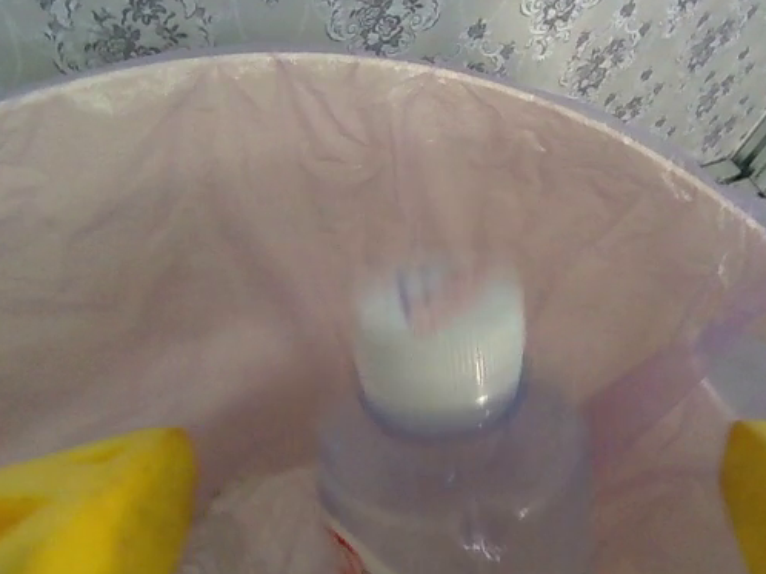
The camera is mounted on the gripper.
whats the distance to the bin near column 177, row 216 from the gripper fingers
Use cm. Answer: roughly 13.0 cm
